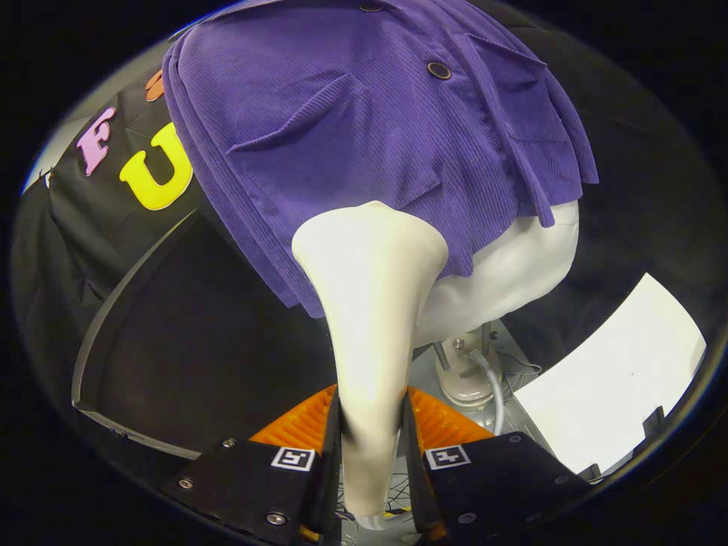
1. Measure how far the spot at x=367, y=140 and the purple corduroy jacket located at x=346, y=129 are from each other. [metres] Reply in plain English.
The estimated distance from the purple corduroy jacket located at x=346, y=129 to the spot at x=367, y=140 is 0.018 metres.
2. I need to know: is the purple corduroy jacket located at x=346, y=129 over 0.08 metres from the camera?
Yes.
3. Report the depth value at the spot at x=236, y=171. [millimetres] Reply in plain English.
From the lens, the spot at x=236, y=171 is about 166 millimetres away.
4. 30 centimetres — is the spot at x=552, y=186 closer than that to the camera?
Yes.
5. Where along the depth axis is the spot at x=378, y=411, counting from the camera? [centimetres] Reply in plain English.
From the viewpoint of this photo, the spot at x=378, y=411 is 11.0 centimetres away.
